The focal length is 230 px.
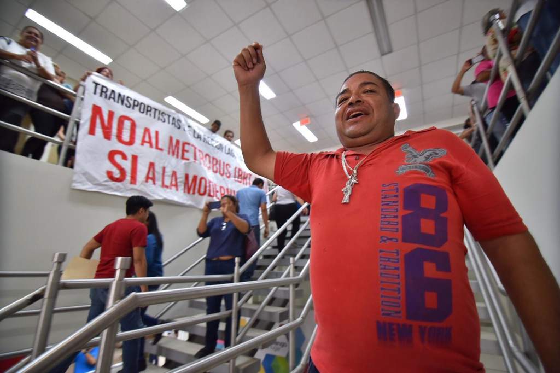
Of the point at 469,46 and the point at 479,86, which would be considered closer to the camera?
the point at 479,86

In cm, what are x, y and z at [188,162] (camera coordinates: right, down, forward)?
(-123, -33, 312)

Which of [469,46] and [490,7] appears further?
[469,46]

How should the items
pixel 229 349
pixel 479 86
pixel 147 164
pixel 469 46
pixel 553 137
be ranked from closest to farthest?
1. pixel 553 137
2. pixel 229 349
3. pixel 479 86
4. pixel 147 164
5. pixel 469 46

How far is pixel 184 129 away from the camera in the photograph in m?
3.19

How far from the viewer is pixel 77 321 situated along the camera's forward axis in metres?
2.05

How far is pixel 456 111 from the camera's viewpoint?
5.98 metres

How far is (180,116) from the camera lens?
3188mm

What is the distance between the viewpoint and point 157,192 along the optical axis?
2734mm

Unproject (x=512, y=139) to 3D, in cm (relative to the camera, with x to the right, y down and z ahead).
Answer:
(157, -32, 157)

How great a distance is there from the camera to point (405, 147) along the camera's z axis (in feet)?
2.12

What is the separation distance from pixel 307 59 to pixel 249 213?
10.1ft

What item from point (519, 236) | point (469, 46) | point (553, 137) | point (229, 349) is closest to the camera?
point (519, 236)

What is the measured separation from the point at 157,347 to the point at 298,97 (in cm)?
500

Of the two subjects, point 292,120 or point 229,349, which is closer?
point 229,349

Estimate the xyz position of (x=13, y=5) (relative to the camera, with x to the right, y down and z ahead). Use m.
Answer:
(-3.88, -2.65, 3.39)

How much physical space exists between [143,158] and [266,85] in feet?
10.3

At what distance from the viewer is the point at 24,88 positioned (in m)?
2.06

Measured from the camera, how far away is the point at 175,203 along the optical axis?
2.92m

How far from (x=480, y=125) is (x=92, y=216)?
3.70m

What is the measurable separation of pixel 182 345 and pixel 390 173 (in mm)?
2475

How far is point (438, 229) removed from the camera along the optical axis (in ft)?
1.72

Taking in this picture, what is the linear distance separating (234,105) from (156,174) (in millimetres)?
3487
